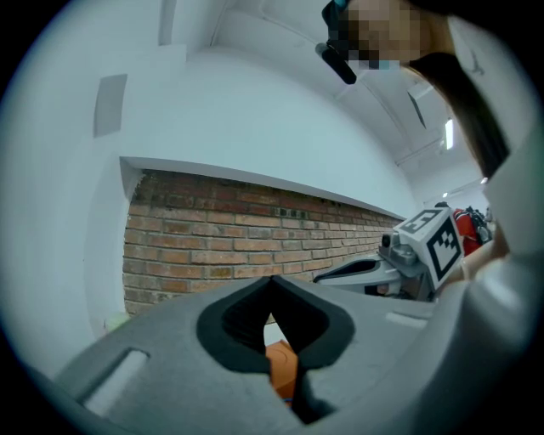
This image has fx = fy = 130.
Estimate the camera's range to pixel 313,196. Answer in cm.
82.0 centimetres
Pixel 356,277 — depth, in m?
0.128 metres
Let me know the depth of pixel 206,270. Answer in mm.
468 millimetres
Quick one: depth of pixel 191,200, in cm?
50.7 centimetres
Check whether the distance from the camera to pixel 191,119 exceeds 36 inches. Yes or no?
no
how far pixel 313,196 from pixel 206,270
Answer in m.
0.734 metres
